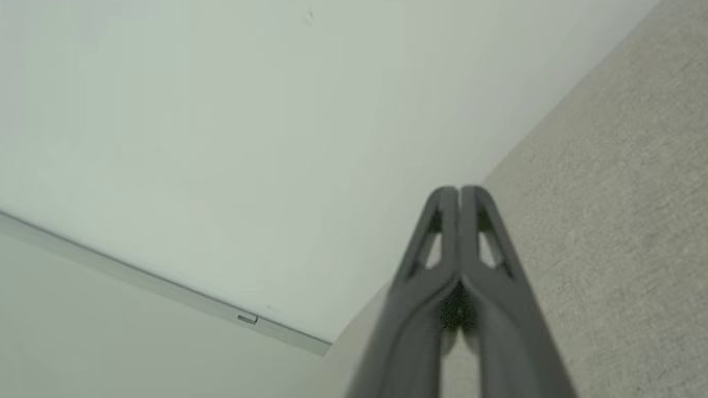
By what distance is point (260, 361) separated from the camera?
110.8 cm

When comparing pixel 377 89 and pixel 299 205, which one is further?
pixel 299 205

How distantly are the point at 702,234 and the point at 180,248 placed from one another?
0.927m

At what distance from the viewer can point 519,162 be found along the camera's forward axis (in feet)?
1.494

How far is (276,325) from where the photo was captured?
1114 mm

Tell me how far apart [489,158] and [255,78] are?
0.337 meters

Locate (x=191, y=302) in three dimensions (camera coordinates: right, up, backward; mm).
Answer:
(-320, -207, -1124)

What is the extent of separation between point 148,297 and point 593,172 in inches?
38.56

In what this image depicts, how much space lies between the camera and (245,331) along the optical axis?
3.704 ft

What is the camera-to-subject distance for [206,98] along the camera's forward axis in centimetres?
76.9

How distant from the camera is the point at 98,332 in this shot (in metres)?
1.040

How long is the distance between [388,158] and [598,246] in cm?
48.7

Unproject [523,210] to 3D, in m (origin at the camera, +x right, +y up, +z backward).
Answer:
(0.134, -0.009, -0.391)

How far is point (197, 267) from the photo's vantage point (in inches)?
40.99

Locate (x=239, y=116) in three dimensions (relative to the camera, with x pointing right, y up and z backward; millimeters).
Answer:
(-160, 120, -773)

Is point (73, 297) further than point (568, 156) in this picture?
Yes

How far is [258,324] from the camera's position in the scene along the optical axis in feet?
3.691

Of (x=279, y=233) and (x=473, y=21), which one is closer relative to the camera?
(x=473, y=21)

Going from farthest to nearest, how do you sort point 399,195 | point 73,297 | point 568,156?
point 73,297, point 399,195, point 568,156

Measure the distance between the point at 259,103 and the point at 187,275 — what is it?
1.501 feet

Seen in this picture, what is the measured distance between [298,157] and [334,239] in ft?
0.565

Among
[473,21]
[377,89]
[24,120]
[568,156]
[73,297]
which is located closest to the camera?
[568,156]

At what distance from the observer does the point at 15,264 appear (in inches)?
41.47
